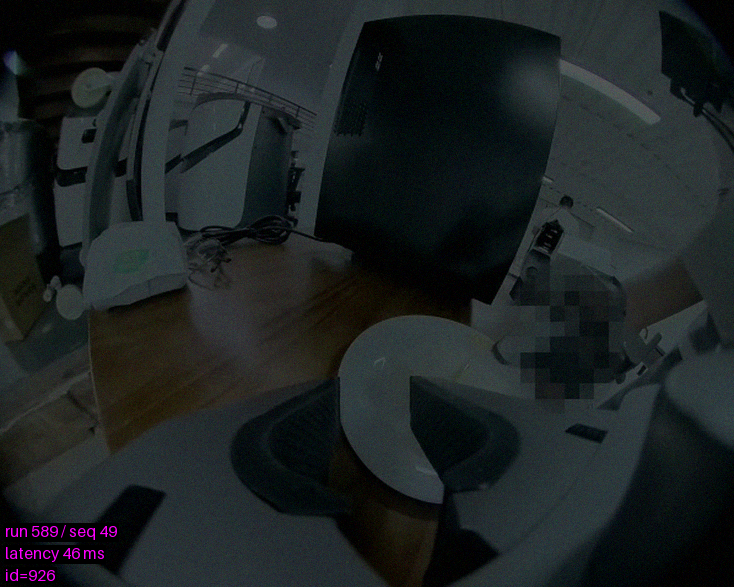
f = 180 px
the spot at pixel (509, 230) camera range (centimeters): 21.9
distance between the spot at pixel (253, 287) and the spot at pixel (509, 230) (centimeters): 35.7
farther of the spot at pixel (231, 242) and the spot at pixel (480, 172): spot at pixel (231, 242)
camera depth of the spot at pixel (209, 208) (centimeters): 85.9
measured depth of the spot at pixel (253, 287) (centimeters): 21.0
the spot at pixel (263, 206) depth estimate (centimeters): 115.1
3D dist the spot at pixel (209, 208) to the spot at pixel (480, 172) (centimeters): 132.2
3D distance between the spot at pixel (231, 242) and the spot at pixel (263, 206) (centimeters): 110.9
